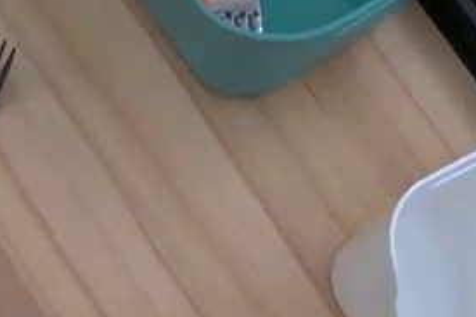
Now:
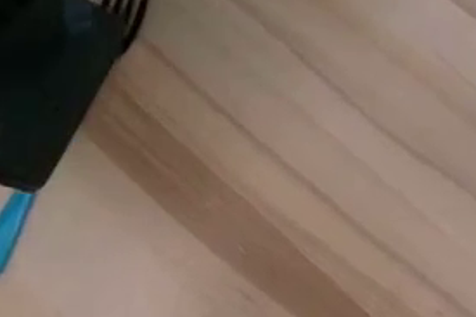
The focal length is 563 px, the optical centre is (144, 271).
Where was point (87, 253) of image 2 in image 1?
out of view
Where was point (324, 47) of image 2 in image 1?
[147, 199]
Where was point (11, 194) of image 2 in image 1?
out of view
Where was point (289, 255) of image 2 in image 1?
out of view
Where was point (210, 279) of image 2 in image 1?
out of view
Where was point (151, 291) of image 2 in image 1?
out of view
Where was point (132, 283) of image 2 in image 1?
out of view
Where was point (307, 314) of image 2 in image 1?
out of view
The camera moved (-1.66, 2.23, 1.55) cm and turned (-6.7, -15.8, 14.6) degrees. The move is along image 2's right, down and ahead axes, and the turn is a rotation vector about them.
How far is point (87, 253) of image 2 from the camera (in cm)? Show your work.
In image 1: out of view, so can't triangulate
Depth ≈ 27.0 cm
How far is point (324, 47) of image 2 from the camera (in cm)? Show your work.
In image 1: (147, 199)
Lens distortion: small
Corrected for the turn = (147, 199) rotated by (6.7, 15.8, -14.6) degrees = (278, 108)
Parallax in y = 108 − 47 = 61 px
Pixels from centre = 108 − 271 = -163 px
Depth = (focal length × move down − pixels from centre × move ahead) / parallax = (563 × 2.23 − (-163) × 1.55) / 61 = (1255.49 − (-252.65)) / 61 = 1508.14 / 61 = 24.7 cm
